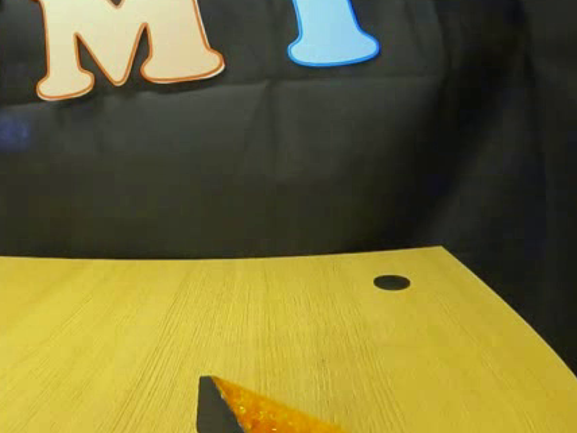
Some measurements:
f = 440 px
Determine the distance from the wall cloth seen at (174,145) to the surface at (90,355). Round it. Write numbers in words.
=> Forty-five centimetres.
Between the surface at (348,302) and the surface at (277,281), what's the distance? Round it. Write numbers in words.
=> Thirteen centimetres.
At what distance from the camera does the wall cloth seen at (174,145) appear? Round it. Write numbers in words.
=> Seventy-three centimetres.
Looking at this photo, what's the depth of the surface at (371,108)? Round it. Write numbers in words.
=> Seventy-four centimetres.
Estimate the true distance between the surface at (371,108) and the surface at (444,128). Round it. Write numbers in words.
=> Fifteen centimetres.
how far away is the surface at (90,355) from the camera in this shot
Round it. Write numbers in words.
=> Forty centimetres.
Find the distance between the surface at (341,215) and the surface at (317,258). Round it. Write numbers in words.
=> Nine centimetres.
